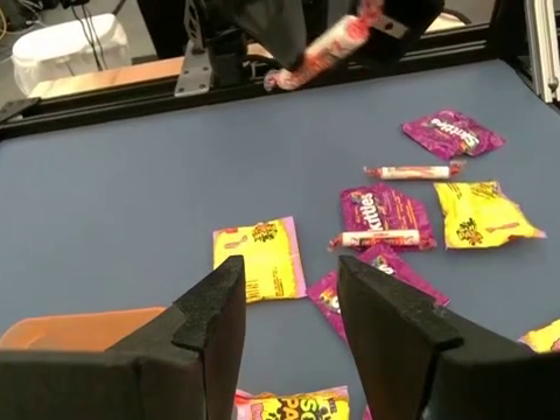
Prompt: If I'm looking through this camera, how far away is the surface at 154,118?
(A) 19 centimetres
(B) 54 centimetres
(C) 91 centimetres
(D) 32 centimetres
Response: (B) 54 centimetres

Prompt: Check: the surface at 229,357 nearer than 14 centimetres to camera?
(A) No
(B) Yes
Response: (B) Yes

Prompt: Can you tell how far the surface at 118,154 is from the camera?
(A) 24 centimetres
(B) 12 centimetres
(C) 48 centimetres
(D) 6 centimetres
Response: (C) 48 centimetres

Prompt: Can you tell how far the surface at 533,102 is from the camera?
(A) 44 centimetres
(B) 194 centimetres
(C) 93 centimetres
(D) 21 centimetres
Response: (A) 44 centimetres

